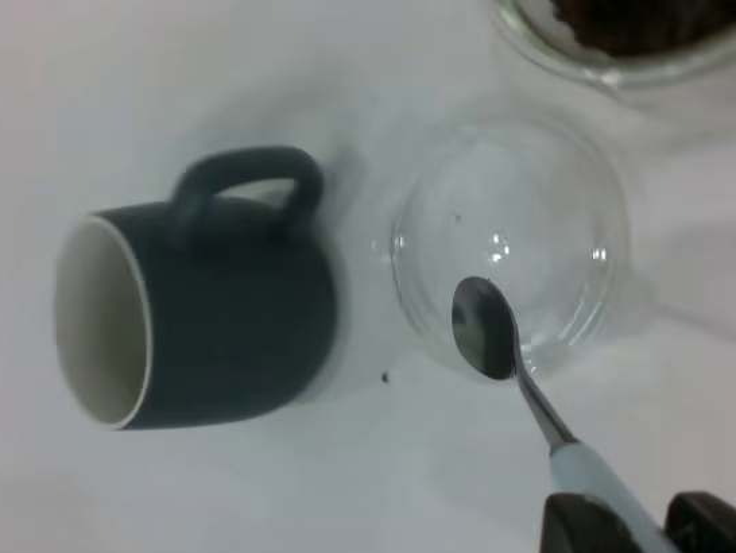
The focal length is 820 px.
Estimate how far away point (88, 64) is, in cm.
46.7
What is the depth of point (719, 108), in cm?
22.3
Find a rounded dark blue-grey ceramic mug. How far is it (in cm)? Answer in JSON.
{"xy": [197, 297], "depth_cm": 28.9}
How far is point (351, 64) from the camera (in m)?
0.320
